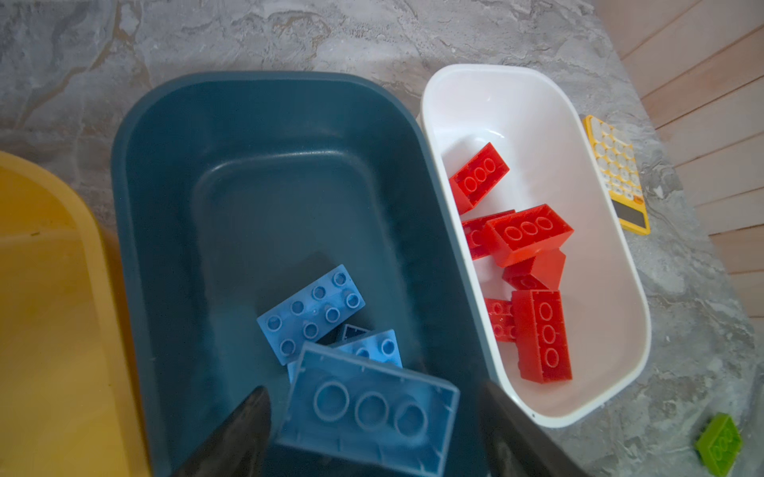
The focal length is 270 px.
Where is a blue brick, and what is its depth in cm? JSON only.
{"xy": [324, 303], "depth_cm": 17.7}
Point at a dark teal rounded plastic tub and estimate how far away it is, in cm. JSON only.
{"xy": [274, 177], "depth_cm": 20.1}
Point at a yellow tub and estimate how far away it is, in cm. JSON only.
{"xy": [70, 411], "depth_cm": 14.2}
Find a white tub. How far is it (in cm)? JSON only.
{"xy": [502, 105], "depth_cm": 25.5}
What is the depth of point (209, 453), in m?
0.065
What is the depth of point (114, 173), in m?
0.117
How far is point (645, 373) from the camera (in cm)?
29.7
